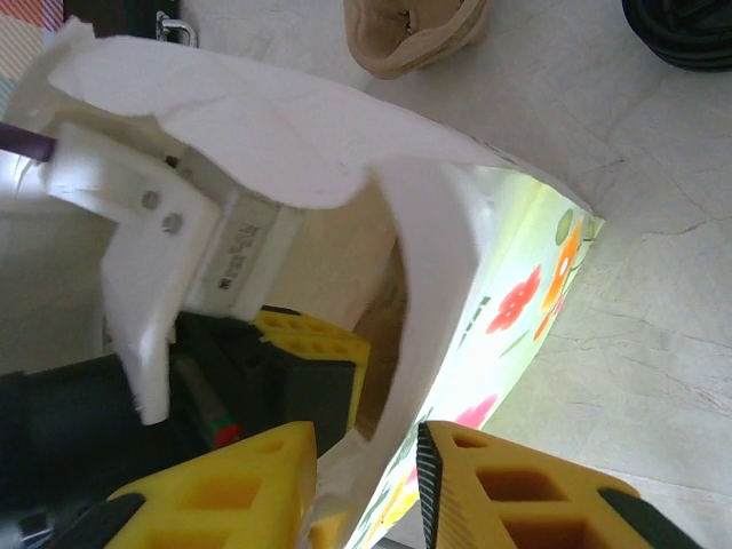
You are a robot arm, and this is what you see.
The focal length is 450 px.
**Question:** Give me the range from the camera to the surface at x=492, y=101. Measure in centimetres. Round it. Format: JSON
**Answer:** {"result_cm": 31}

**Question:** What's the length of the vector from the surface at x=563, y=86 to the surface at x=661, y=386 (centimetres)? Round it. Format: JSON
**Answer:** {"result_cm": 19}

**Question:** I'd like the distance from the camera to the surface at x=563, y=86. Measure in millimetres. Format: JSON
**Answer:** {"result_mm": 284}

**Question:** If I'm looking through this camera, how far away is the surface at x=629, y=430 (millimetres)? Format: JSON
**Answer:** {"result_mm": 263}

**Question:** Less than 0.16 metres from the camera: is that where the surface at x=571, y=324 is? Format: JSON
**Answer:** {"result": false}

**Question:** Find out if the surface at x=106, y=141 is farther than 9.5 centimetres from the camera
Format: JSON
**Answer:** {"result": true}

